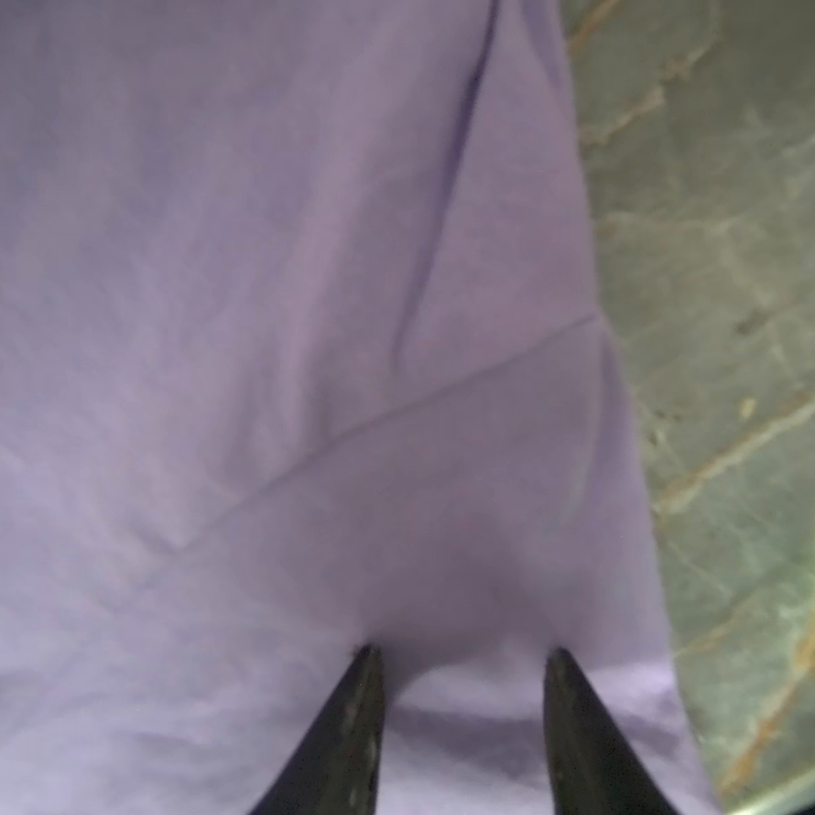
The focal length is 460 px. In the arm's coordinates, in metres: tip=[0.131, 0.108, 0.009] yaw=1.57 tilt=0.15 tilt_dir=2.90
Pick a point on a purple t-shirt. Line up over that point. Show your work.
Purple t-shirt: pixel (238, 428)
Where the gripper would land: (460, 663)
Offset right in the picture: about -0.039 m
Offset up in the picture: about 0.049 m
Picture right, in the arm's axes = (cos(yaw), sin(yaw)) = (cos(1.57), sin(1.57)) = (0.001, 1.000)
Picture up, in the arm's axes = (-sin(yaw), cos(yaw)) = (-1.000, 0.001)
Move = offset right * picture right + offset up * picture up = -0.039 * (0.001, 1.000) + 0.049 * (-1.000, 0.001) = (-0.049, -0.039) m
Goal = tip + move = (0.131, 0.108) + (-0.049, -0.039) = (0.082, 0.069) m
Distance to move = sqrt((-0.049)^2 + (-0.039)^2) = 0.063 m
Already lined up (within 0.02 m)? 0.063 >= 0.02, so no
